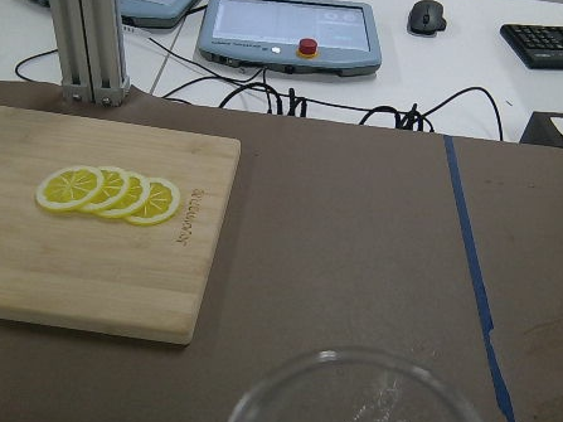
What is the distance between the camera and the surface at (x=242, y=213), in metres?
0.550 m
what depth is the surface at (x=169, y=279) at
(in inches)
18.4 in
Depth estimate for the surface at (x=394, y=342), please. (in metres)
0.465 m
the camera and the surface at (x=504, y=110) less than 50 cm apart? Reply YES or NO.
NO
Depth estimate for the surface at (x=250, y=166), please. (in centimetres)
59.8 cm
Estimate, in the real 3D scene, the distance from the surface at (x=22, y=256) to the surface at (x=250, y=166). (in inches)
9.1 in
